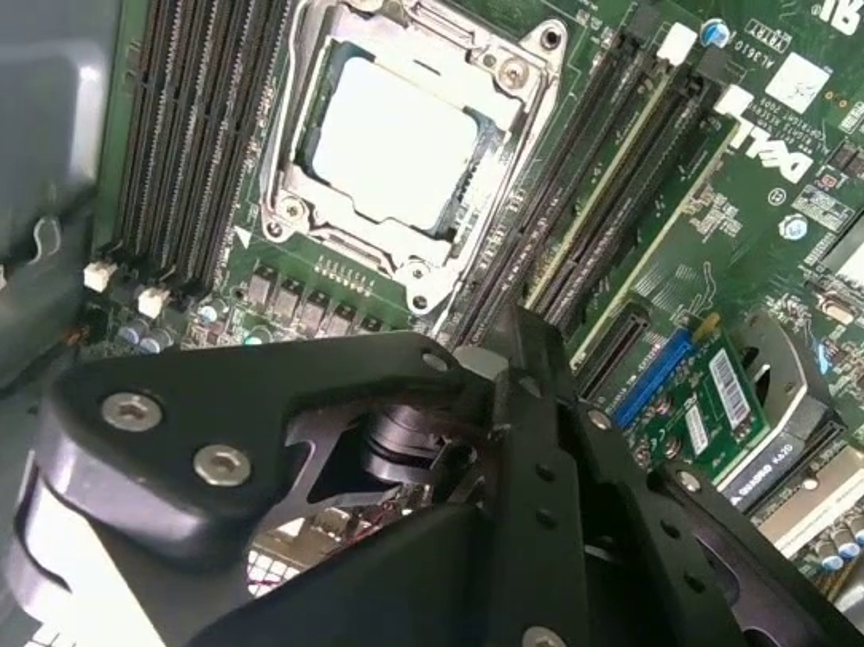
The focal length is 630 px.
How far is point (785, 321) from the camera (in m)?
0.212
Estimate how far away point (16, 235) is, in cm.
19.8
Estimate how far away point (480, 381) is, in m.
0.131
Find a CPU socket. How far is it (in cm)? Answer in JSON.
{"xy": [412, 112], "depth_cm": 18.6}
